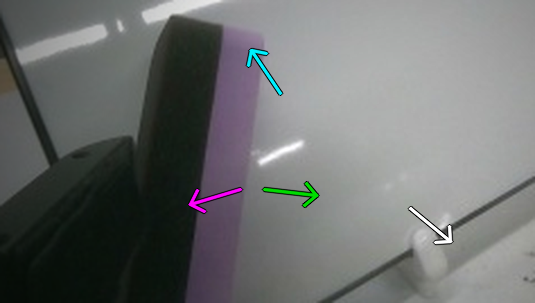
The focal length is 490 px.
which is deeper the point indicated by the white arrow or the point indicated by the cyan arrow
point indicated by the white arrow
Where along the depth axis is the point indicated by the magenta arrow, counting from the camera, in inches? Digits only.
4.9
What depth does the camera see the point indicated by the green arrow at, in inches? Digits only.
7.9
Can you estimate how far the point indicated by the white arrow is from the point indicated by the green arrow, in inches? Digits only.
3.6
